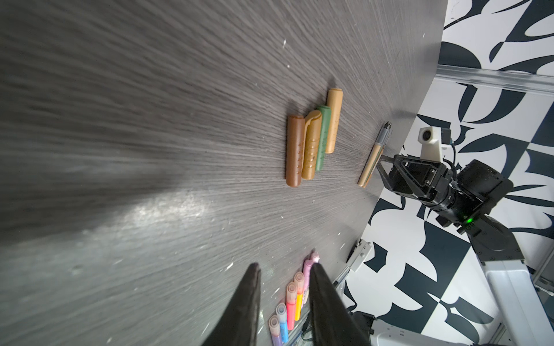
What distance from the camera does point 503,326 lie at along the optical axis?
1.871ft

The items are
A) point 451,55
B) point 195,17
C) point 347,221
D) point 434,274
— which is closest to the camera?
point 195,17

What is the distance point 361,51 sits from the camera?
0.19 metres

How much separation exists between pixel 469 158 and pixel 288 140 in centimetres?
78.9

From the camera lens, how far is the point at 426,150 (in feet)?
1.28

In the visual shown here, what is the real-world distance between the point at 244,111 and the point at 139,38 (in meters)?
0.05

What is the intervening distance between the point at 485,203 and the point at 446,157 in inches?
14.88

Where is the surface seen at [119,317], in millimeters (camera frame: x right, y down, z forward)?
(-84, 73, 99)

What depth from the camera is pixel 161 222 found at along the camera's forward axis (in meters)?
0.10

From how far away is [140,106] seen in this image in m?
0.07

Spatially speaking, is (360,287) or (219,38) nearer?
(219,38)

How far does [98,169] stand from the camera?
0.231 feet

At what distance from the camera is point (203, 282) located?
13.8 centimetres

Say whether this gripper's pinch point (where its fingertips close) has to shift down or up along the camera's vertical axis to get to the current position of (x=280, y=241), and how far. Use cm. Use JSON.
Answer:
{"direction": "down", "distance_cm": 2.7}

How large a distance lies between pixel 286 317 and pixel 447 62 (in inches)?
33.26

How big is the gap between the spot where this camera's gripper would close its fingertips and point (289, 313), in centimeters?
27.9

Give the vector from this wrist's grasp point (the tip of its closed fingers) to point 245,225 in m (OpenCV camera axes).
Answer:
(-0.029, -0.007, 0.057)

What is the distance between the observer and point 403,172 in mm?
346

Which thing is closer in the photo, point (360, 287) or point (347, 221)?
point (347, 221)

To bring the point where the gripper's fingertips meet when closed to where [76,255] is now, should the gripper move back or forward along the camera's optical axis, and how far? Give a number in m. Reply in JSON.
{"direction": "back", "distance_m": 0.019}

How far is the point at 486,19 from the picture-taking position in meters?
0.45

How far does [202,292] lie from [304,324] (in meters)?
0.47

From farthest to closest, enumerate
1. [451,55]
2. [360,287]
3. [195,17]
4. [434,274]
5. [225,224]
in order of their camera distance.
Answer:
[360,287], [434,274], [451,55], [225,224], [195,17]

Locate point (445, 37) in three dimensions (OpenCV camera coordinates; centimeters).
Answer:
(45.3, -33.8, 54.3)

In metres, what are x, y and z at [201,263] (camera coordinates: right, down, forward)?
(-0.056, 0.062, 0.130)

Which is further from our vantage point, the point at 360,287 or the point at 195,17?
the point at 360,287

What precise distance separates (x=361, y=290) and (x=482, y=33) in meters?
0.88
